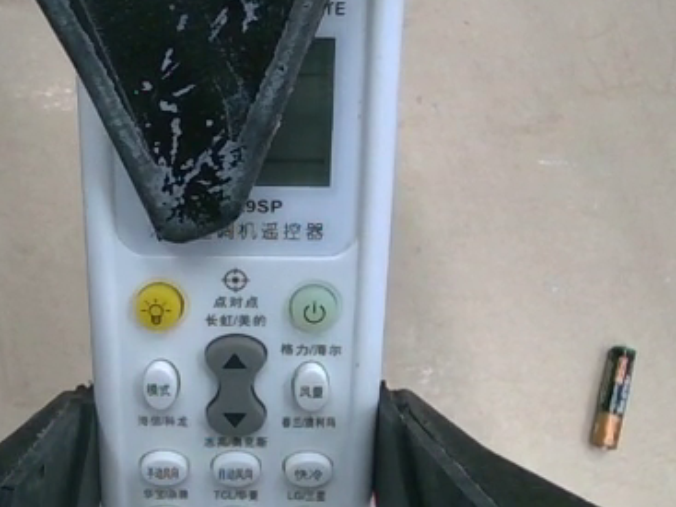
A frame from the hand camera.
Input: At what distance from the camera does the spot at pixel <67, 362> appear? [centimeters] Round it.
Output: 29 cm
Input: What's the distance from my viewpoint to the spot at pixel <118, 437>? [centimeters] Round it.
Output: 13 cm
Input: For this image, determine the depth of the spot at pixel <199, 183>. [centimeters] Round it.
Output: 11 cm
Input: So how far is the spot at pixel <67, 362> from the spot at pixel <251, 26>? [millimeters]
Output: 212 mm
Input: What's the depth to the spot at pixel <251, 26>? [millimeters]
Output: 106 mm
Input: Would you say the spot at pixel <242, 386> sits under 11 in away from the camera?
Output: Yep
